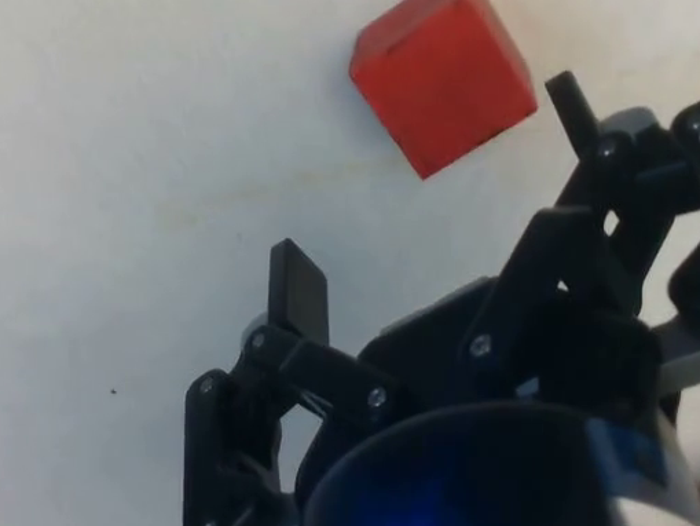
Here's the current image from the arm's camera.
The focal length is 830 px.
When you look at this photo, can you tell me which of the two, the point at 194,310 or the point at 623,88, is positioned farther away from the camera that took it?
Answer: point at 194,310
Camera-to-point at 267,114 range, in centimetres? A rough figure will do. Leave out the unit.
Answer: 36
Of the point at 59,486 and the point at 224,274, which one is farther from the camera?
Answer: point at 59,486
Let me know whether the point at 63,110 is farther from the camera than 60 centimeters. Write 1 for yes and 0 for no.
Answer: 0
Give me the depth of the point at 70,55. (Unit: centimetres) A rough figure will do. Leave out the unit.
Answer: 35
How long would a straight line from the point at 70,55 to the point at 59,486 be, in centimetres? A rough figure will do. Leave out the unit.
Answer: 26
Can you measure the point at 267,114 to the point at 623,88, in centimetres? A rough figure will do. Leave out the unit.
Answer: 14
